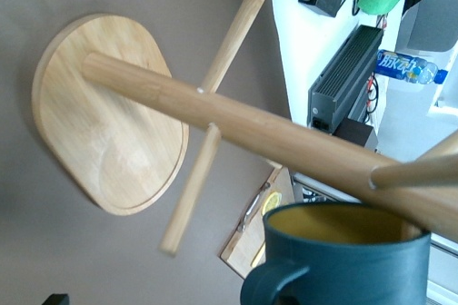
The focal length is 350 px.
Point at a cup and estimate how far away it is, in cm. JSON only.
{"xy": [358, 292], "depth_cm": 14.5}
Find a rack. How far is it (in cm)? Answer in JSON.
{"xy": [108, 129], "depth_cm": 31.4}
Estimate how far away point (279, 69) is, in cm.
56.7
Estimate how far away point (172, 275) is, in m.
0.552
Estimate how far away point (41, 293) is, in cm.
33.7
